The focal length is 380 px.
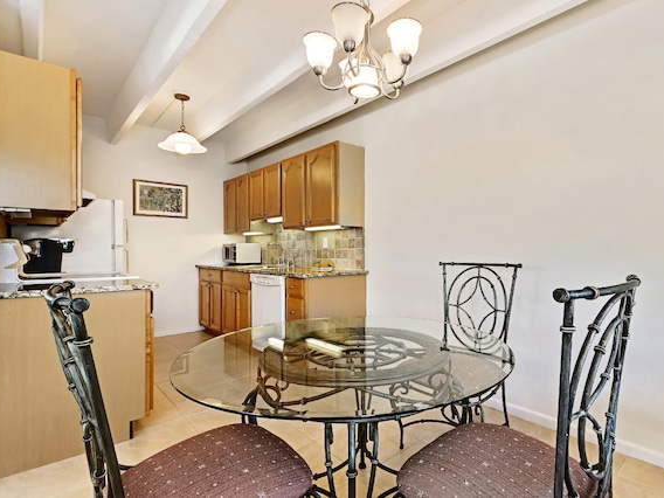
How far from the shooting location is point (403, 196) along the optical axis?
3.13 metres

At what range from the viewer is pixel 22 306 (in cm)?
182

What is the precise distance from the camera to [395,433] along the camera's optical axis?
87.1 inches

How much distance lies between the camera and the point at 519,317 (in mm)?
2442

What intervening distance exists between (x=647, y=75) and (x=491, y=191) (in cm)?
95

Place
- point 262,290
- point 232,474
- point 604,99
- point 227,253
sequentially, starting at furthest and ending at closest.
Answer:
point 227,253, point 262,290, point 604,99, point 232,474

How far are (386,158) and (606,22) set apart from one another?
5.43ft

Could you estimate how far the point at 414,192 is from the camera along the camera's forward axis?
305cm

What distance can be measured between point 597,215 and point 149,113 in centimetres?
423

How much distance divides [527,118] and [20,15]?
10.5ft

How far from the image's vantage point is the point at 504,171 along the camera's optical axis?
2.49 m

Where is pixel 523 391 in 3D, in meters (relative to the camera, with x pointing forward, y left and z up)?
(2.43, -1.22, -0.91)

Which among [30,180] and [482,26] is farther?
[482,26]

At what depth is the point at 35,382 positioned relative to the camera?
185cm

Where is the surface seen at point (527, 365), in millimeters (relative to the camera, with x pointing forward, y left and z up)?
(2403, -1238, -736)

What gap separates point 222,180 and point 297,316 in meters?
2.76

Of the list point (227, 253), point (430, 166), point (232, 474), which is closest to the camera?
point (232, 474)

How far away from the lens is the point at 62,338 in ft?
2.72

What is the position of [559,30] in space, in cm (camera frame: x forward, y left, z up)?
(223, -133, 128)

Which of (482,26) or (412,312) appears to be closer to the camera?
(482,26)

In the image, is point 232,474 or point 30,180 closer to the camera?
point 232,474

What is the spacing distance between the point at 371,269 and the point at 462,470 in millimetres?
2424

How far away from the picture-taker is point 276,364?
4.86 feet
